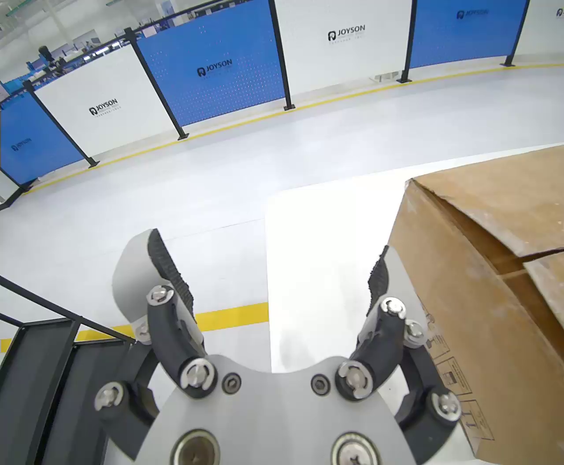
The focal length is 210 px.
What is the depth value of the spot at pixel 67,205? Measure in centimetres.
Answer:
224.0 centimetres
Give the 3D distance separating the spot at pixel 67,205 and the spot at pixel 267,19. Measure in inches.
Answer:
115.2 inches
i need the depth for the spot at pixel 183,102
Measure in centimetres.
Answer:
248.7 centimetres
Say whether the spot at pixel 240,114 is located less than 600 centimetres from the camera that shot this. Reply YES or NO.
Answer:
YES
